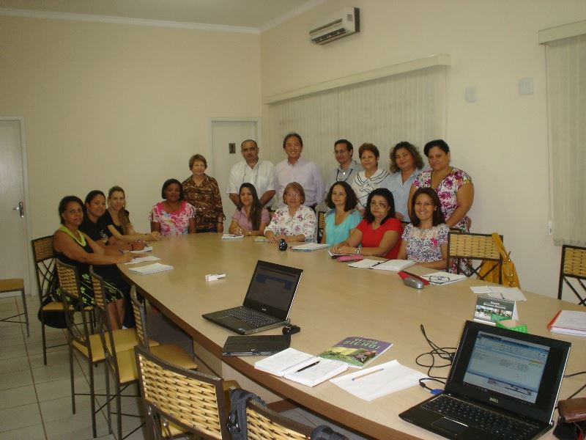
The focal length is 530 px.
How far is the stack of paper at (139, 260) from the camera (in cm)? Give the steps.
Edges: (123, 263), (159, 259)
Real span ≈ 27.0 cm
Span in the image = √((159 - 123)² + (263 - 259)²) = 36 px
Distance from the camera = focal length × real span / span in the image = 530 × 27.0 / 36 = 397.5 cm
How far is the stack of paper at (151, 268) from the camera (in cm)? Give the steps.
Edges: (132, 272), (170, 265)
Real span ≈ 25.4 cm
Span in the image = √((170 - 132)² + (272 - 265)²) = 39 px
Distance from the camera = focal length × real span / span in the image = 530 × 25.4 / 39 = 345.2 cm
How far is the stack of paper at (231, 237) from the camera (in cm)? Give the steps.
Edges: (221, 236), (244, 236)
Real span ≈ 21.7 cm
Span in the image = 244 - 221 = 23 px
Distance from the camera = focal length × real span / span in the image = 530 × 21.7 / 23 = 500.0 cm
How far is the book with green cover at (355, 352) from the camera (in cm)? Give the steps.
Edges: (319, 356), (392, 344)
Real span ≈ 27.1 cm
Span in the image = √((392 - 319)² + (356 - 344)²) = 74 px
Distance from the camera = focal length × real span / span in the image = 530 × 27.1 / 74 = 194.1 cm
